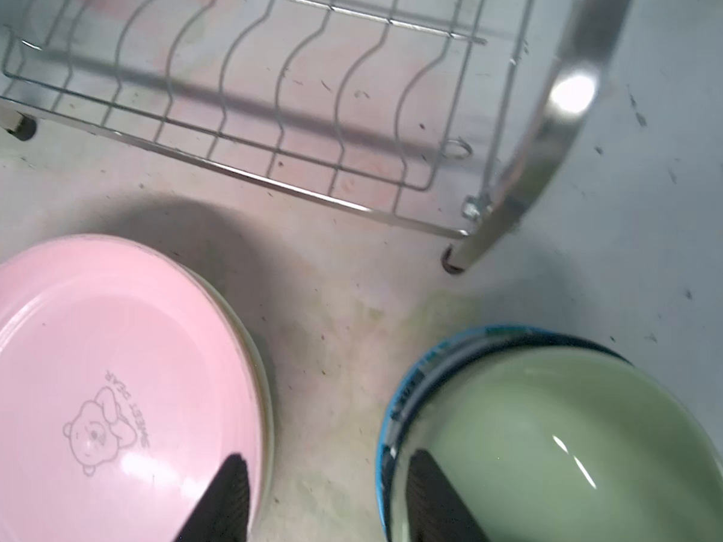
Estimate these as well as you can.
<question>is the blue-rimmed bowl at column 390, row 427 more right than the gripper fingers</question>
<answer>Yes.</answer>
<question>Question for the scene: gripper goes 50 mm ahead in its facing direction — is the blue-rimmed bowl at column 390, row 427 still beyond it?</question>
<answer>Yes.</answer>
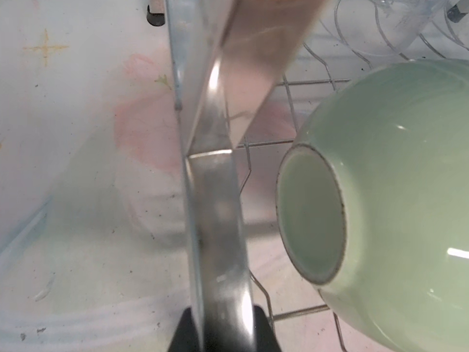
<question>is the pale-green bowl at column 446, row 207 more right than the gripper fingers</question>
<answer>Yes.</answer>
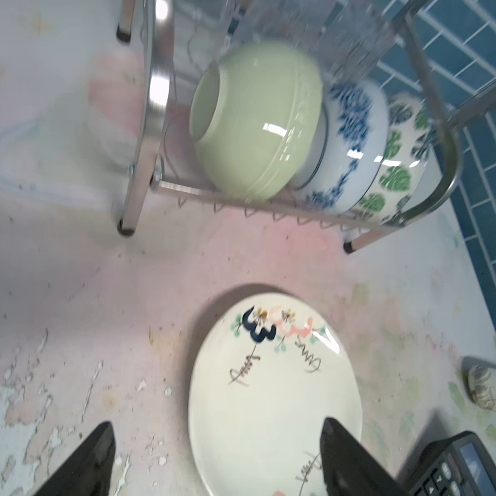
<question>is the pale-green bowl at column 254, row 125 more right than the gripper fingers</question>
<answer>Yes.</answer>
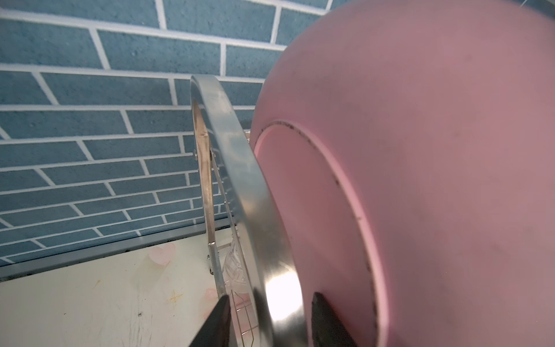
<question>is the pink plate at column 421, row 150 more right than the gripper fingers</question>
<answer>Yes.</answer>
